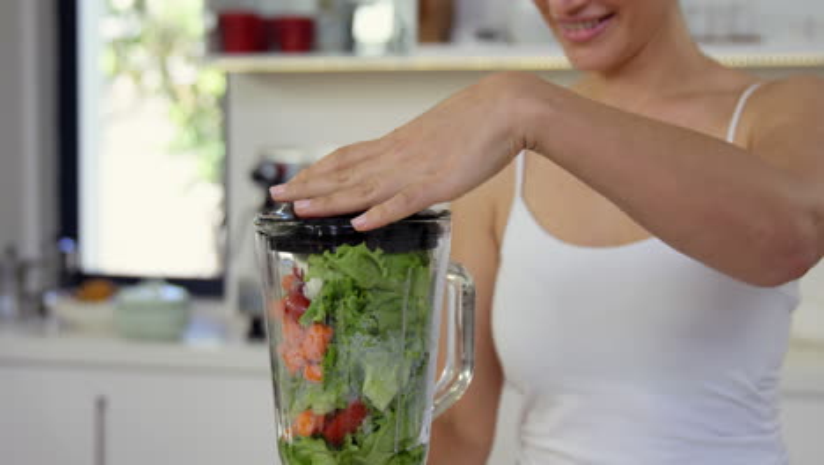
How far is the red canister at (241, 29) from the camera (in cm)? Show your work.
Opposite edges: (218, 32), (264, 32)
Real span ≈ 11.7 cm
Span in the image = 264 - 218 = 46 px
Focal length ≈ 1060 px
Depth = focal length · real span / span in the image = 1060 · 11.7 / 46 = 269.6 cm
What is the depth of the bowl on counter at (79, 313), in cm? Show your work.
Opposite edges: (47, 308), (113, 319)
Real span ≈ 17.0 cm
Span in the image = √((113 - 47)² + (319 - 308)²) = 67 px
Depth = focal length · real span / span in the image = 1060 · 17.0 / 67 = 269.0 cm
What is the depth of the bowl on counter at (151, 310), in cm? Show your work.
Opposite edges: (113, 310), (189, 310)
Real span ≈ 17.7 cm
Span in the image = 189 - 113 = 76 px
Depth = focal length · real span / span in the image = 1060 · 17.7 / 76 = 246.9 cm
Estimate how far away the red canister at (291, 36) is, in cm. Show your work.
Opposite edges: (268, 33), (315, 33)
Real span ≈ 11.7 cm
Span in the image = 315 - 268 = 47 px
Depth = focal length · real span / span in the image = 1060 · 11.7 / 47 = 263.9 cm
